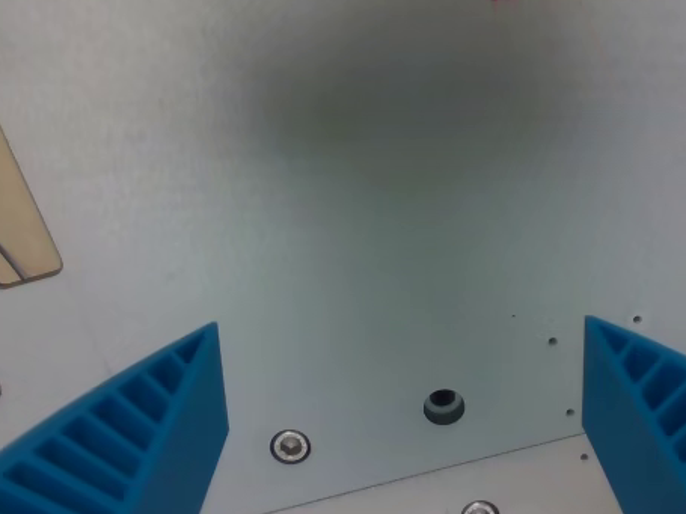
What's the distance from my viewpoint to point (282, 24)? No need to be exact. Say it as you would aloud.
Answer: Three hundred thirty-two millimetres.
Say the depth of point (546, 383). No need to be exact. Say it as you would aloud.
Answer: Three hundred eighty-six millimetres.
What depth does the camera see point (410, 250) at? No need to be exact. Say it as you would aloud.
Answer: Three hundred sixty-four millimetres.
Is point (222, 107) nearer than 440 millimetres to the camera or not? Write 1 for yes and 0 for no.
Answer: 1
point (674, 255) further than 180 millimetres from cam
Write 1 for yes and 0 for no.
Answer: 1
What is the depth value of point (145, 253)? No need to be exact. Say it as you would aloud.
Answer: Three hundred sixty-seven millimetres.
